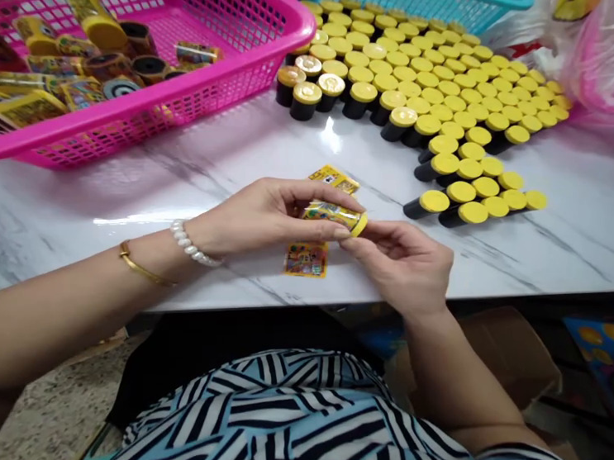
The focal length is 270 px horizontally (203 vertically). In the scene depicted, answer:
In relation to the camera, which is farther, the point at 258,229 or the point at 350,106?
the point at 350,106

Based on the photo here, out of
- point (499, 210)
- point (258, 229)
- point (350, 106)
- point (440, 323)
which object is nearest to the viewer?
point (258, 229)

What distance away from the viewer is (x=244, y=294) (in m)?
0.263

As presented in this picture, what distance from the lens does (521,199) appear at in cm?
30.8

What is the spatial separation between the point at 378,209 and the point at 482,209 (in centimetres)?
11.1

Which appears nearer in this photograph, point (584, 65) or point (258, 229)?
point (258, 229)

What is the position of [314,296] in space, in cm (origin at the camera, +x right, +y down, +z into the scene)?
(0.8, 9.0, 27.2)

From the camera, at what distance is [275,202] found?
0.675 ft

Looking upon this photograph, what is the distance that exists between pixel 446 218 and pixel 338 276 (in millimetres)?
170

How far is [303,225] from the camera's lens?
205mm

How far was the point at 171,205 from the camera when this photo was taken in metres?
0.273

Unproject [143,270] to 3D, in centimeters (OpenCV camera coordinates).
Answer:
(-11.5, 3.8, 19.1)

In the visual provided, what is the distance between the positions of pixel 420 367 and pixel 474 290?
0.129 m

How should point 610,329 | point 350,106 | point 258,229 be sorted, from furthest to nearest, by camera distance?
point 610,329 > point 350,106 > point 258,229

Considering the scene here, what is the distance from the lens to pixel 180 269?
0.205m

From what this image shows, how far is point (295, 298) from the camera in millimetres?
269

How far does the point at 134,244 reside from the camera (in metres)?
0.198

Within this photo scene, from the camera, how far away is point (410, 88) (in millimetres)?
325

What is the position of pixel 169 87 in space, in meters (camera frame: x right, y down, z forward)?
(-0.105, -0.144, 0.206)

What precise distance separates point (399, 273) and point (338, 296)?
8.3cm

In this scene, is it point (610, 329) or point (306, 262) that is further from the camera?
point (610, 329)

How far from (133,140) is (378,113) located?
285 millimetres

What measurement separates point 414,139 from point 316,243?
8.82 inches
